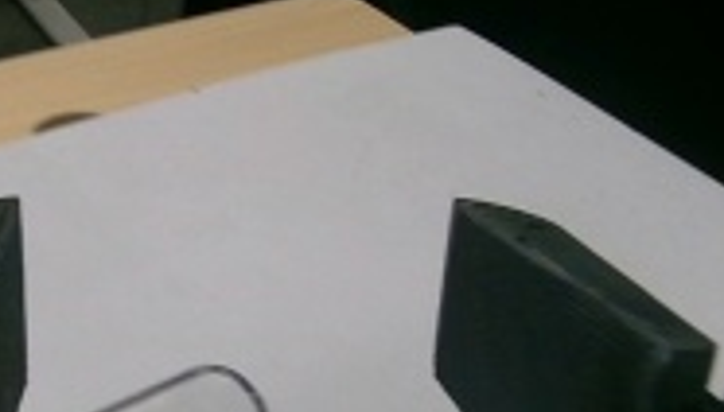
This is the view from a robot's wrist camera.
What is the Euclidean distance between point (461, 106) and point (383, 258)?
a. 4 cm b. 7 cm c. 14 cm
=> c
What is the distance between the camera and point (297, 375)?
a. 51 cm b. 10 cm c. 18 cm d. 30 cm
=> d
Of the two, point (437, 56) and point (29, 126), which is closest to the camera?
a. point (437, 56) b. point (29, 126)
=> b
